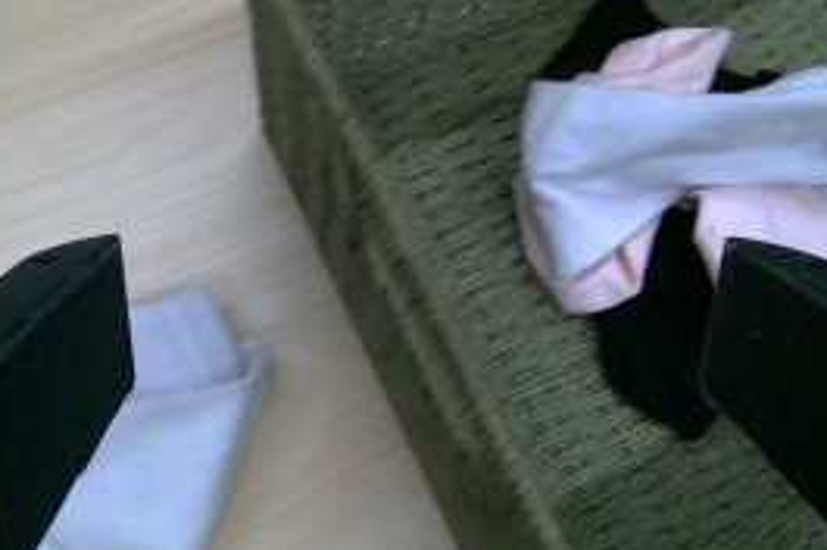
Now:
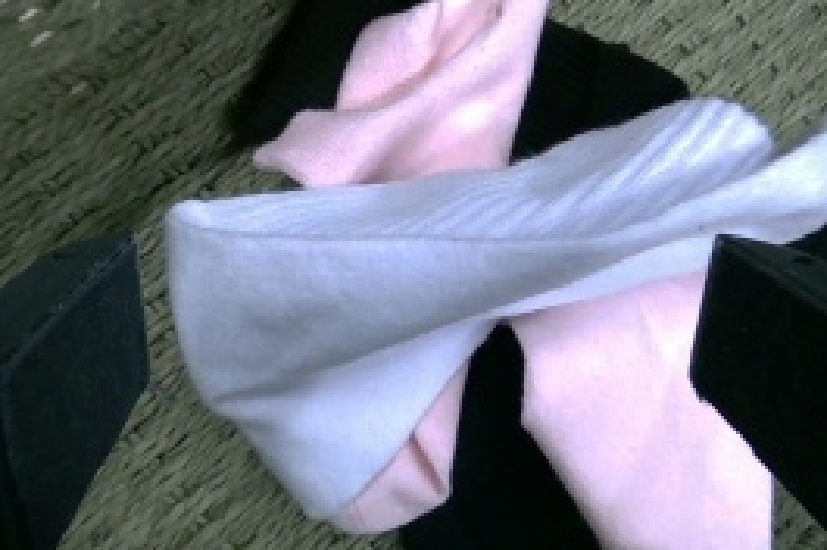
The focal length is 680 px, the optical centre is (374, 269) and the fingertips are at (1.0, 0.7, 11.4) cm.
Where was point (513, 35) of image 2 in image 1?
[703, 57]
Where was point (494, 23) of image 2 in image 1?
[693, 50]
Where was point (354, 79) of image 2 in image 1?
[609, 65]
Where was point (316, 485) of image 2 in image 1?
[570, 252]
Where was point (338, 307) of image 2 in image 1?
[618, 127]
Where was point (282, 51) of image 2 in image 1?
[566, 52]
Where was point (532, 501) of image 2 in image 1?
[686, 319]
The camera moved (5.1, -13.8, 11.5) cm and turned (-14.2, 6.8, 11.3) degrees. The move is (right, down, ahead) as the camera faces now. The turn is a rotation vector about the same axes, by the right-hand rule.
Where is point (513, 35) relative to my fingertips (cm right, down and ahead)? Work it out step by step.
Match in image 1: (703, 57)
Lens distortion: small
Corrected for the turn = (703, 57) rotated by (14.2, -6.8, -11.3) degrees = (575, -192)
Disparity in y = -192 − 35 = -227 px
Pixels from centre = -192 − 269 = -461 px
Depth = (focal length × move down − pixels from centre × move ahead) / disparity = (680 × (-13.8) − (-461) × 11.5) / (-227) = (-9384 − (-5301.5)) / (-227) = -4082.5 / (-227) = 18.0 cm
Right of the camera = (x − centre x) × depth / focal length = (513 − 374) × 18.0 / 680 = 3.7 cm
Down from the camera = (y − centre y) × depth / focal length = (35 − 269) × 18.0 / 680 = -6.2 cm
Offset = (right, down, depth) − fingertips = (3.7, -6.2, 18.0) − (1.0, 0.7, 11.4) = (2.7, -6.9, 6.6) cm
If I closed now, would that point be between the fingertips? no
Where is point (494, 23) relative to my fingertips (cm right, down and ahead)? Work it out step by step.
Match in image 1: (693, 50)
Lens distortion: small
Corrected for the turn = (693, 50) rotated by (14.2, -6.8, -11.3) degrees = (564, -199)
Disparity in y = -199 − 23 = -222 px
Pixels from centre = -199 − 269 = -468 px
Depth = (focal length × move down − pixels from centre × move ahead) / disparity = (680 × (-13.8) − (-468) × 11.5) / (-222) = (-9384 − (-5382)) / (-222) = -4002 / (-222) = 18.0 cm
Right of the camera = (x − centre x) × depth / focal length = (494 − 374) × 18.0 / 680 = 3.2 cm
Down from the camera = (y − centre y) × depth / focal length = (23 − 269) × 18.0 / 680 = -6.5 cm
Offset = (right, down, depth) − fingertips = (3.2, -6.5, 18.0) − (1.0, 0.7, 11.4) = (2.2, -7.2, 6.6) cm
If I closed now, would that point be between the fingertips? no
